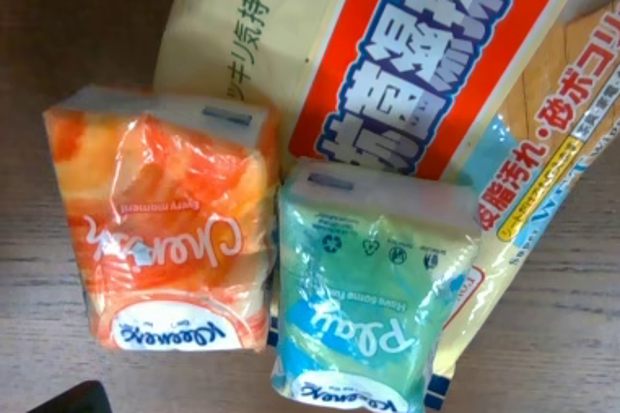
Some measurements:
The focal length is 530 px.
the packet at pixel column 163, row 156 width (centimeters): 5.1
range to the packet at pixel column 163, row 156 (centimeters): 12.9
